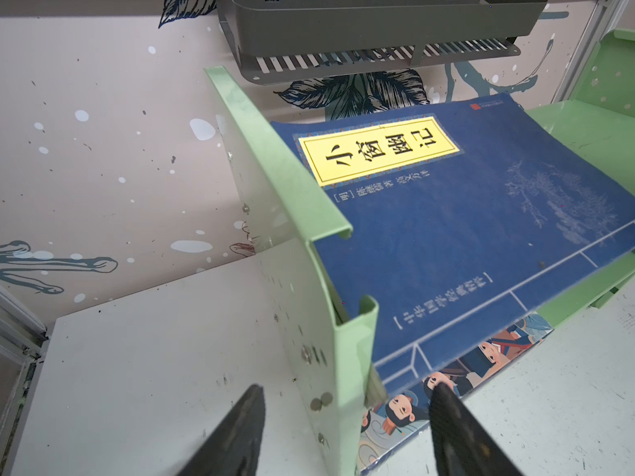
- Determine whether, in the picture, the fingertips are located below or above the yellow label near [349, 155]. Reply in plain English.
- In the picture, the fingertips are below the yellow label near [349, 155].
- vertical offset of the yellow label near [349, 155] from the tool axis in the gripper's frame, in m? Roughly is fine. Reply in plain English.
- For the arm to point straight at the yellow label near [349, 155], its up/down shift in the tool frame is 0.06 meters up.
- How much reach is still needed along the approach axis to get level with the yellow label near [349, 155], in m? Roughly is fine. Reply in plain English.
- Projected onto the approach axis, the distance from the fingertips to the yellow label near [349, 155] comes to 0.09 meters.
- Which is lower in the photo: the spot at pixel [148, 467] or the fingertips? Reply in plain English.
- In the photo, the spot at pixel [148, 467] appears lower than the fingertips.
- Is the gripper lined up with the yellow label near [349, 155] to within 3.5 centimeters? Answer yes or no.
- No
